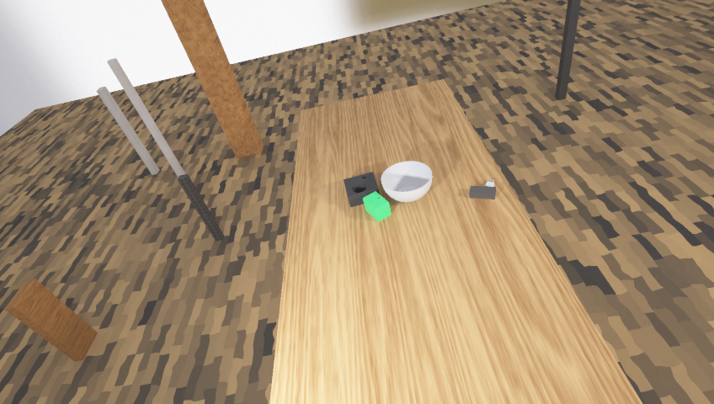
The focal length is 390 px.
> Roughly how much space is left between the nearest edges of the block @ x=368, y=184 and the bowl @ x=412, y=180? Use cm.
1.4 cm
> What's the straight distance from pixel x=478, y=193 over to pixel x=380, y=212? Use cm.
24.7 cm
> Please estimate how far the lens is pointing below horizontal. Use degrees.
39°
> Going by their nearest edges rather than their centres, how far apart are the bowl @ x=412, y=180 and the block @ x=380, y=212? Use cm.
1.6 cm
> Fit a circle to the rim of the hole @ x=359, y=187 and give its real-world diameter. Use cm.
4.1 cm
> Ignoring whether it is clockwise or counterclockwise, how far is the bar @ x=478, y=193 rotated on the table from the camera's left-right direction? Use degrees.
19°
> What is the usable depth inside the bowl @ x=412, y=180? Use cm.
5.9 cm
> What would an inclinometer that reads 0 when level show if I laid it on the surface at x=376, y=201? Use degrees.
0°
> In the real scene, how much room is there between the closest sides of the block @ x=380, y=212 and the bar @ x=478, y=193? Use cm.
19.9 cm
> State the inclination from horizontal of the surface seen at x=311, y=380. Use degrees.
0°
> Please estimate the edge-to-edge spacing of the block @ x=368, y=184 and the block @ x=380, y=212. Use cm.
1.1 cm
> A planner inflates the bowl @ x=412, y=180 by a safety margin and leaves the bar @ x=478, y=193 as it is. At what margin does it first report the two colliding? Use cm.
9.5 cm
